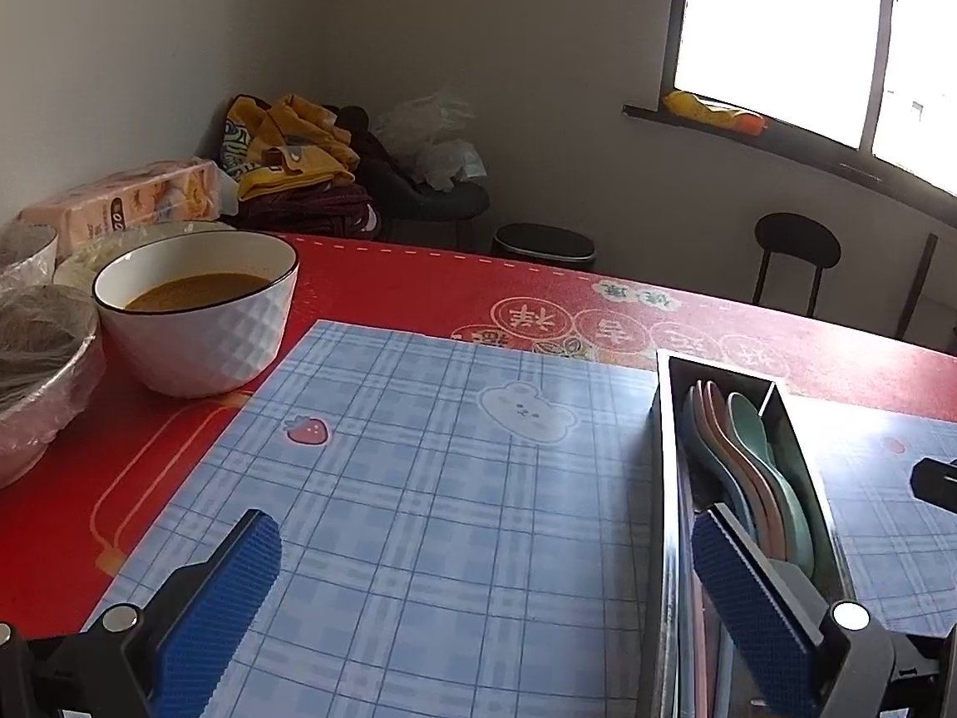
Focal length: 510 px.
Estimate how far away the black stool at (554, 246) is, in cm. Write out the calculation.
Actual size ~ 22.1 cm
Edges: (494, 236), (594, 253)
Size in pixels = sqrt((594 - 494)**2 + (253 - 236)**2) = 101 px
Distance from the camera = focal length * actual size / size in pixels = 510 * 22.1 / 101 = 111.6 cm
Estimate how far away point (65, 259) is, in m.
0.386
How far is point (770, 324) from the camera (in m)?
0.512
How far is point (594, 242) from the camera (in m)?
1.144
